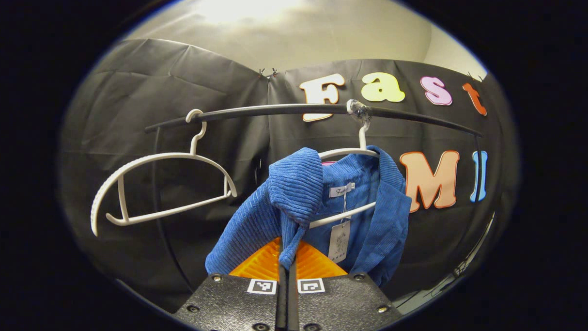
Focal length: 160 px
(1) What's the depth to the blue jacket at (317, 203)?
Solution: roughly 12.1 centimetres
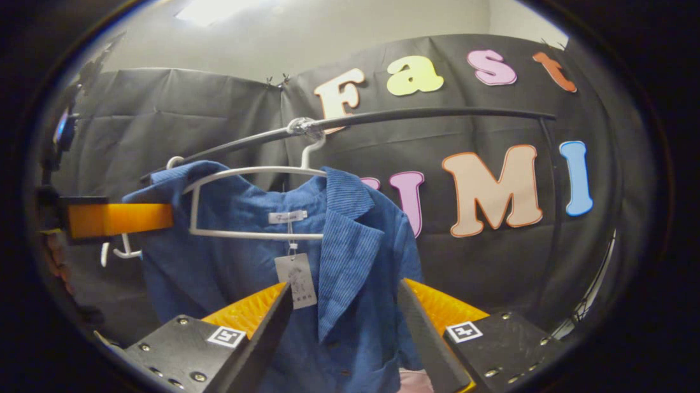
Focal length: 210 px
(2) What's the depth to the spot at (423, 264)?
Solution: roughly 70.4 centimetres
